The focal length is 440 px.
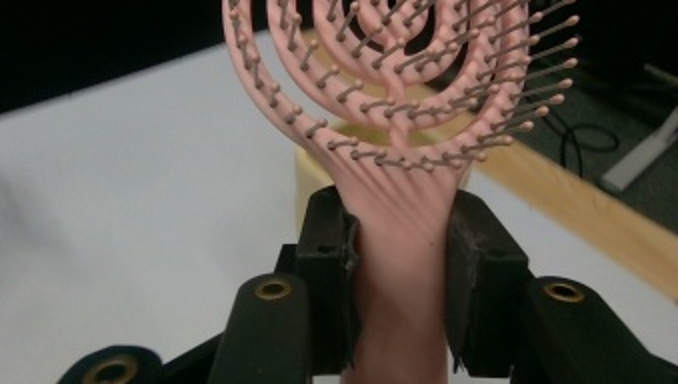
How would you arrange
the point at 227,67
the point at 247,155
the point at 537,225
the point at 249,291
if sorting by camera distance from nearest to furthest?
the point at 249,291 → the point at 537,225 → the point at 247,155 → the point at 227,67

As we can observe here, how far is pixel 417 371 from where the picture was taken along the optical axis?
0.086 meters

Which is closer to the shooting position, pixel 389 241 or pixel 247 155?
pixel 389 241

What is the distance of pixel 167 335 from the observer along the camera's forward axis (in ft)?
0.935

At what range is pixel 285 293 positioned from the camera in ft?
0.225

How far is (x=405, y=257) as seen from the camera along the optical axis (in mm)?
86

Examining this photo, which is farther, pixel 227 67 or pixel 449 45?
pixel 227 67

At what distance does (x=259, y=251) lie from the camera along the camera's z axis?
336 mm

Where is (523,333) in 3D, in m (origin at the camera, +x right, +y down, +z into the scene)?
(0.031, 0.023, 0.071)

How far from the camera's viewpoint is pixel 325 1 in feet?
0.260

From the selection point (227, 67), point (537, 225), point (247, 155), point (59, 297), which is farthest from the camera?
point (227, 67)

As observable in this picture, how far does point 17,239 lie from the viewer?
0.332m

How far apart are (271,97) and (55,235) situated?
13.05 inches

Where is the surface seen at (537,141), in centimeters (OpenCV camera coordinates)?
(69.4, -17.8, 150.5)

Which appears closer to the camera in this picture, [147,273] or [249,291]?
[249,291]

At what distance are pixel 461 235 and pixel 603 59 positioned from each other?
2003mm

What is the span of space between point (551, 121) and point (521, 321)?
1718 mm

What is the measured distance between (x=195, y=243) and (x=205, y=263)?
2.1 centimetres

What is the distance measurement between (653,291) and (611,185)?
3.888ft

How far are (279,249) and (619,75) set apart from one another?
1796 millimetres

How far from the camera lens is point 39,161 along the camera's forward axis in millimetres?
392

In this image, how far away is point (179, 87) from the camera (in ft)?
1.594

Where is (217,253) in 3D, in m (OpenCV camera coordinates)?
(-0.093, 0.047, 0.332)
